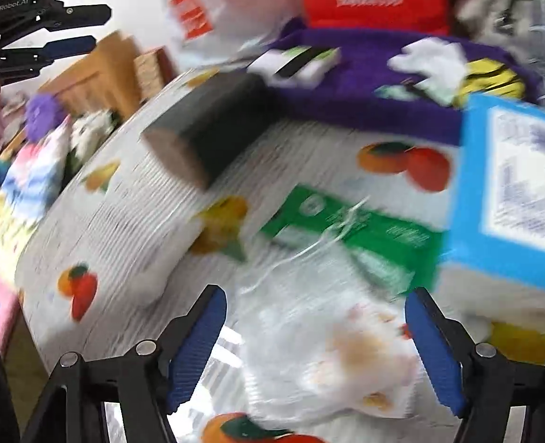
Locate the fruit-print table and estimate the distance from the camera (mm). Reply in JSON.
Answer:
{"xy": [131, 223], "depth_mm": 278}

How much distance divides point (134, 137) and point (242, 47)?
0.758 feet

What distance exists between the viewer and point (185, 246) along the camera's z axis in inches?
8.82

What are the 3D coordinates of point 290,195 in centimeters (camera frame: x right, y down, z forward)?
(1.5, -2.1, 23.4)

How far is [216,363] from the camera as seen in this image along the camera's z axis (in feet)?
0.559

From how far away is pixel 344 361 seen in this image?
148mm

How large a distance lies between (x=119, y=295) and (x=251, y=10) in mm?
436

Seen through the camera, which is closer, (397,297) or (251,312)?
(397,297)

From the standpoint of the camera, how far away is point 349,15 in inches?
13.90

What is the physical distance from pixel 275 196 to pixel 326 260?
0.252 feet

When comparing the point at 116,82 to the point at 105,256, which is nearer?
the point at 105,256

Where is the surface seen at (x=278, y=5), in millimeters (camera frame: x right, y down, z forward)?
(-5, -363, 393)

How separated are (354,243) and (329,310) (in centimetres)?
5.0

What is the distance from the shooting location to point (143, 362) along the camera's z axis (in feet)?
0.227

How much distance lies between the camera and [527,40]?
0.208 meters

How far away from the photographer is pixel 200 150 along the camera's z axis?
0.247m

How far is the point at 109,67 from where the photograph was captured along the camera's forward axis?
771mm

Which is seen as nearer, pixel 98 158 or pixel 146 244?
pixel 146 244
